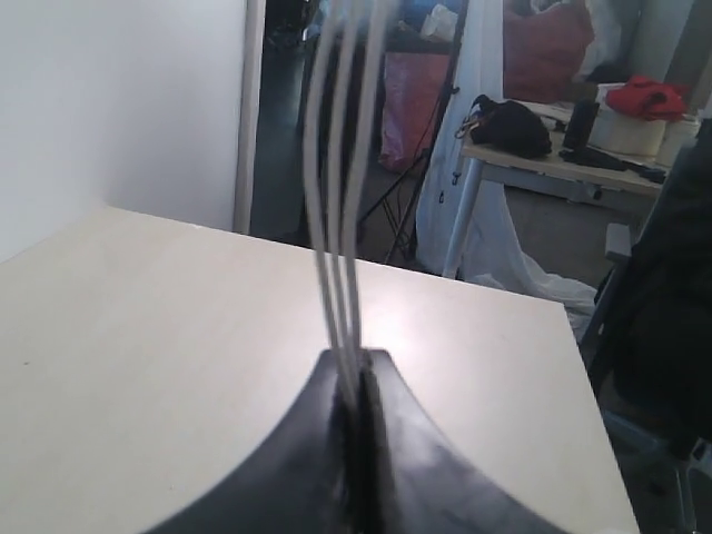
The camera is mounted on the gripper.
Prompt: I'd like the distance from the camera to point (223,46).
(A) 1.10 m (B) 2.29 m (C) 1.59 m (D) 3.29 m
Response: A

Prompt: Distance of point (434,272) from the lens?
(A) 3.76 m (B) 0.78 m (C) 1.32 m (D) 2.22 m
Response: D

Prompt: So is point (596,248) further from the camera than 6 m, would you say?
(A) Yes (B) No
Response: B

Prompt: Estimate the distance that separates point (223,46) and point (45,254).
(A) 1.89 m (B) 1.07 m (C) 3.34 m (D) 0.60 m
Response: D

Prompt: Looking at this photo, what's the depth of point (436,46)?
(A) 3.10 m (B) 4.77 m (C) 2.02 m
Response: A

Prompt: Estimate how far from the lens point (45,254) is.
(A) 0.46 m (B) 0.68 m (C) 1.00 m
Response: B

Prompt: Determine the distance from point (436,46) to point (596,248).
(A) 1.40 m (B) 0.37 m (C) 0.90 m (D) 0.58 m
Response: A

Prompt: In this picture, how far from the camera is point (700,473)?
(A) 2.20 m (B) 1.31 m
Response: B

